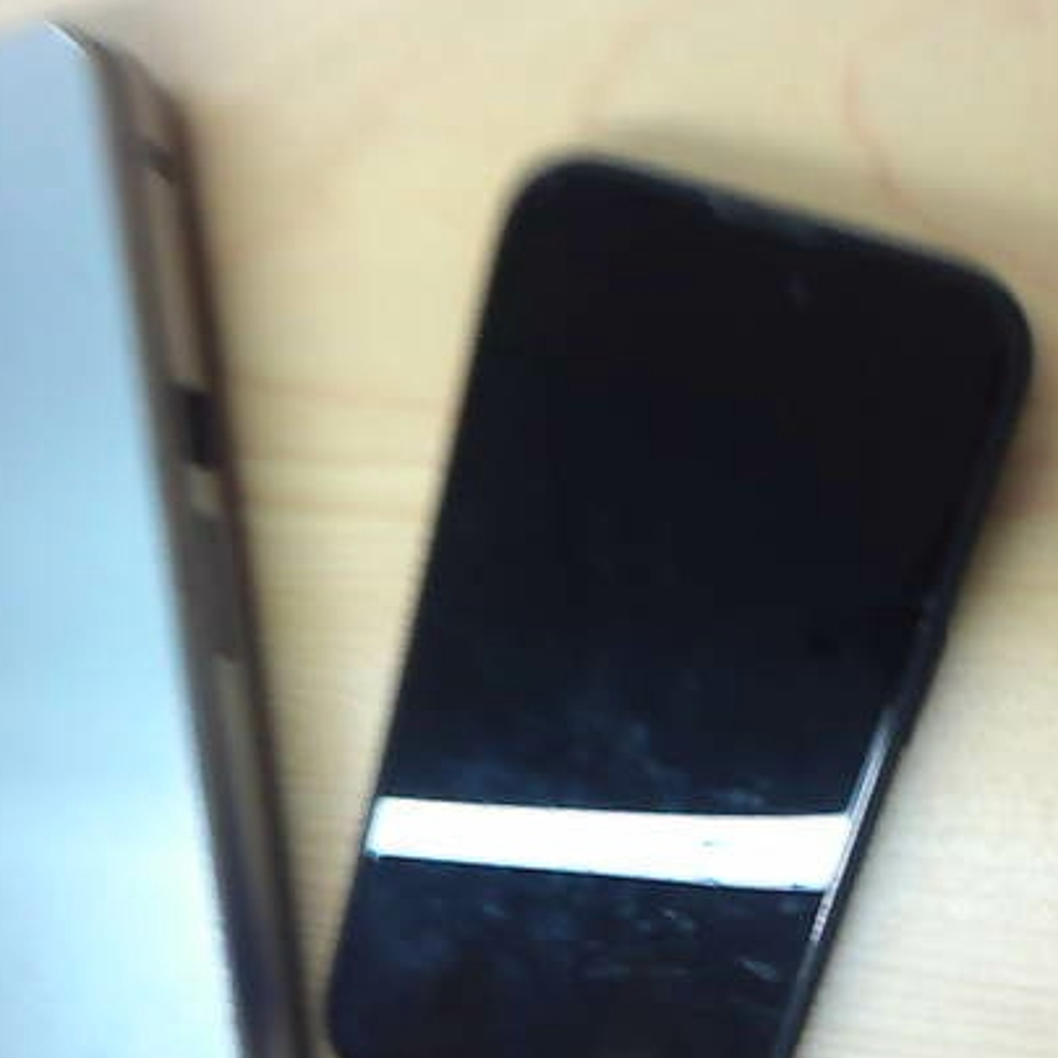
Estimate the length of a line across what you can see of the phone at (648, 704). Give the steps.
Physical size ≈ 8.1 cm
Opposite edges: (408, 649), (897, 762)
Apparent size = √((897 − 408)² + (762 − 649)²) = 502 px
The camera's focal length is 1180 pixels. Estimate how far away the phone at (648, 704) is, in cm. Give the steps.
Distance = focal length × physical size / apparent size = 1180 × 8.1 / 502 = 19.0 cm
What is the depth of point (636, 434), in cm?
17.6
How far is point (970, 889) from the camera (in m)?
0.178
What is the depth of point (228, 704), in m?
0.208
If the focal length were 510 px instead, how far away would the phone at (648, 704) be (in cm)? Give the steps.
Distance = focal length × physical size / apparent size = 510 × 8.1 / 502 = 8.2 cm
